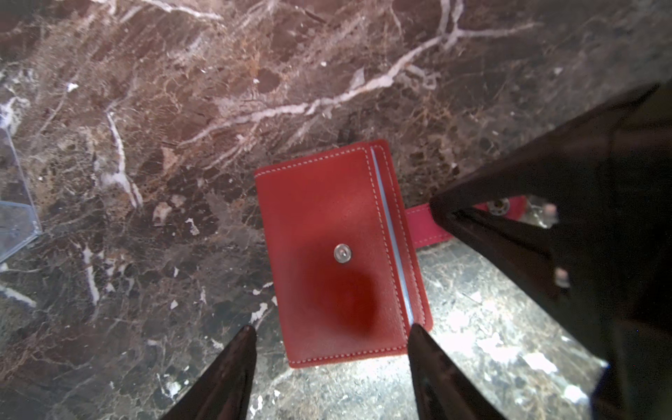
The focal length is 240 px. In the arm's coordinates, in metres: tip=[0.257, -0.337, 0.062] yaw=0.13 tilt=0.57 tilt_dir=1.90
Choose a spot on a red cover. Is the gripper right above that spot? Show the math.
Red cover: pixel (341, 303)
Going straight down, the gripper lands at: (337, 311)
Offset right in the picture ≈ 0.002 m
Offset up in the picture ≈ 0.004 m
Picture right, in the arm's axes = (cos(yaw), sin(yaw)) = (cos(0.13), sin(0.13)) = (0.992, 0.130)
Picture up, in the arm's axes = (-sin(yaw), cos(yaw)) = (-0.130, 0.992)
Move = offset right × picture right + offset up × picture up = 0.002 × (0.992, 0.130) + 0.004 × (-0.130, 0.992) = (0.001, 0.004) m
Goal = tip + move = (0.257, -0.337) + (0.001, 0.004) = (0.258, -0.333) m
Distance to move = √(0.001² + 0.004²) = 0.004 m
Lined up (within 0.02 m)? 0.004 < 0.02, so yes
